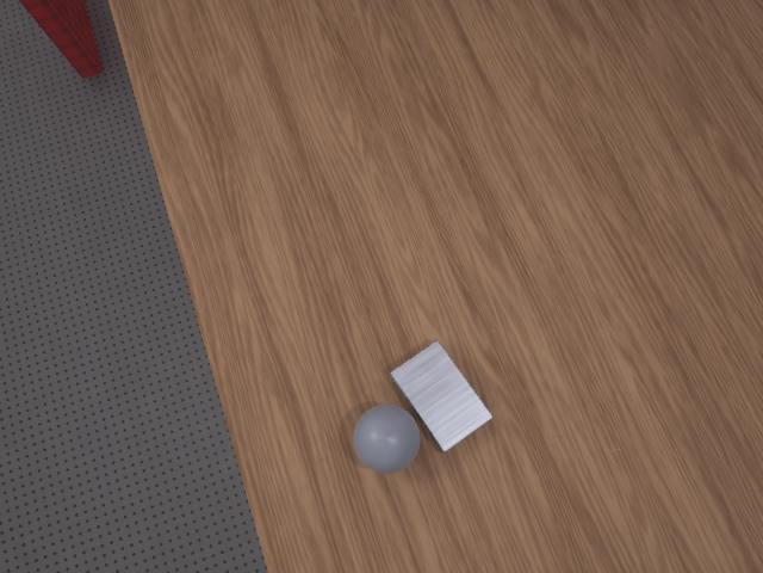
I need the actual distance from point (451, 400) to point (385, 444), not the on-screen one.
~6.5 cm
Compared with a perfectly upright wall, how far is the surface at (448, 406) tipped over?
~90 degrees
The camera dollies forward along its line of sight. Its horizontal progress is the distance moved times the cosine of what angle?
~74 degrees
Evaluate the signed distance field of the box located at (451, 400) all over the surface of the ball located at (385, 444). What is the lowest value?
~0.6 cm
